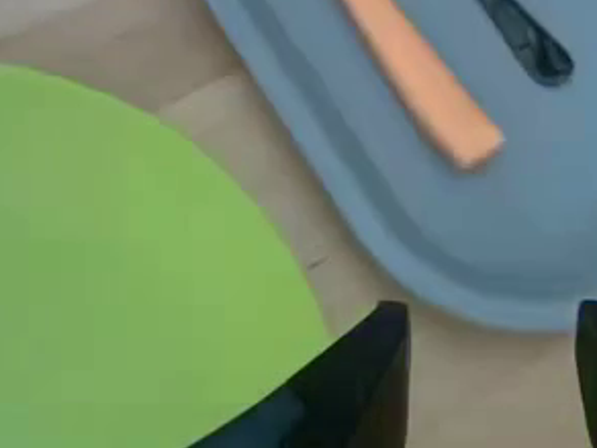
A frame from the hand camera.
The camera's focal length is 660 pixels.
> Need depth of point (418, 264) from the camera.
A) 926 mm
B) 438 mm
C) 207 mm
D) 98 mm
C)
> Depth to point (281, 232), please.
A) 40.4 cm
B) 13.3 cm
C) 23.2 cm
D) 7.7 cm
C)
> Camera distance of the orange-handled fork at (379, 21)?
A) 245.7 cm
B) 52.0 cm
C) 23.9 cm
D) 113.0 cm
C)
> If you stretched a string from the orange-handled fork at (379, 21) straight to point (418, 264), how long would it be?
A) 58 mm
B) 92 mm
B)
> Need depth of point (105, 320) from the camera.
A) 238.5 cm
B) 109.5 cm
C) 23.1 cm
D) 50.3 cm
C)
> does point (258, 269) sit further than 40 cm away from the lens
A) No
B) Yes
A)
